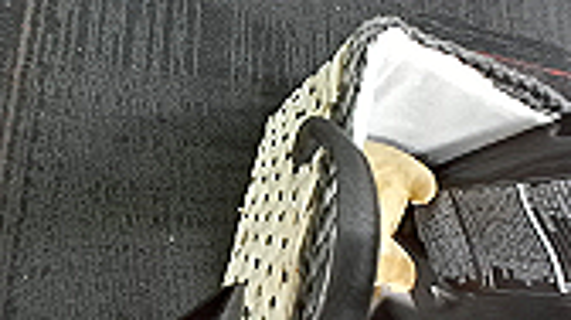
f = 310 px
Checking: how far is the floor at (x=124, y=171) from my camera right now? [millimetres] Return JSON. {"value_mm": 277}
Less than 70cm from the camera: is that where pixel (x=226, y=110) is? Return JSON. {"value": true}
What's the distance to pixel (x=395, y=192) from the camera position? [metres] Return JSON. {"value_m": 0.244}
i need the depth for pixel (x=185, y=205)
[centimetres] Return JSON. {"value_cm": 29.1}
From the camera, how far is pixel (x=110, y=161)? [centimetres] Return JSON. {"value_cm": 27.5}
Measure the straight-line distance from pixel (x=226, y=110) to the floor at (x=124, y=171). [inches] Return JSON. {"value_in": 4.5}
